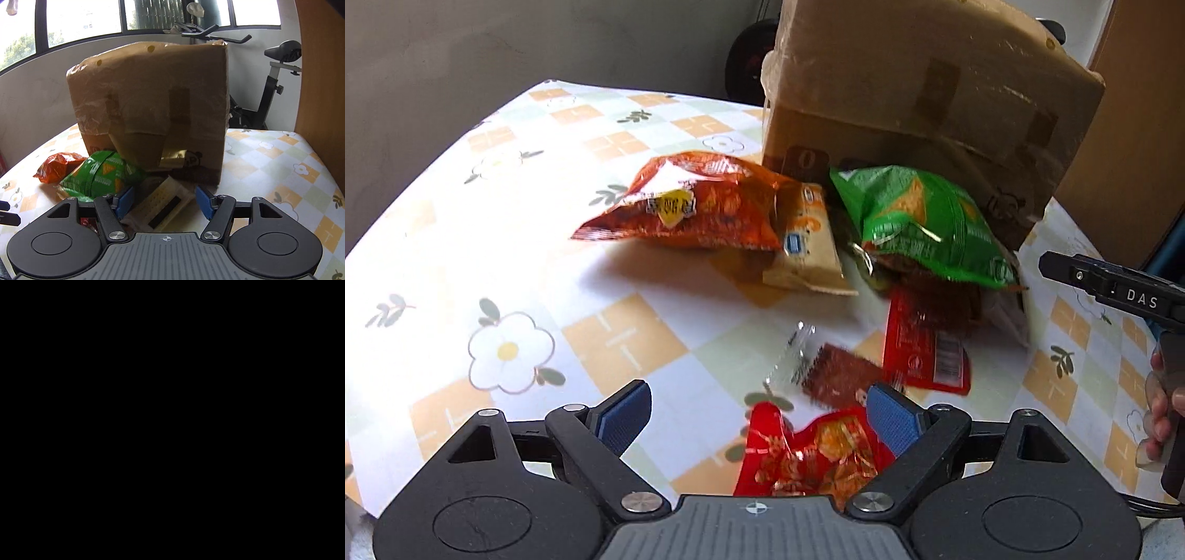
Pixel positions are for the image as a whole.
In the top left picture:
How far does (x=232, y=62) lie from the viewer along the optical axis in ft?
3.555

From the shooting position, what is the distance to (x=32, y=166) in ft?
1.236

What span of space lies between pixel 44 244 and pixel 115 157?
195mm

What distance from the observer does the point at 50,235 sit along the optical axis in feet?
0.157

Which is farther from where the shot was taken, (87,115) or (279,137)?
(279,137)

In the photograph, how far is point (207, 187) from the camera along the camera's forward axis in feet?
0.850

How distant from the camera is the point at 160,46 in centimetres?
17.3

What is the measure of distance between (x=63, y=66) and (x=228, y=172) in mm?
1221

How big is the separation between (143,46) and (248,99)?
1.168m

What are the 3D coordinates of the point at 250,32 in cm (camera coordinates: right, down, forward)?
(61.3, -85.7, 82.1)

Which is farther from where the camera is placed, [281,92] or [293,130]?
[293,130]

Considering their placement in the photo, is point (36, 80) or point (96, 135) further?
point (36, 80)

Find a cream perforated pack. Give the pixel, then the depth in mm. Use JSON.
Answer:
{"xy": [167, 202], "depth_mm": 214}

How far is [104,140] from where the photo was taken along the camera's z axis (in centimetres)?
29.5

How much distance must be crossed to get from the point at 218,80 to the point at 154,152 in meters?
0.144

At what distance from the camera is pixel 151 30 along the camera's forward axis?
1.185 meters

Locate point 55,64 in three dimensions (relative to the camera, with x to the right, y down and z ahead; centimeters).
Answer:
(-78.9, -61.2, 83.5)

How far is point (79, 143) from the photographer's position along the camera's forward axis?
0.473 m
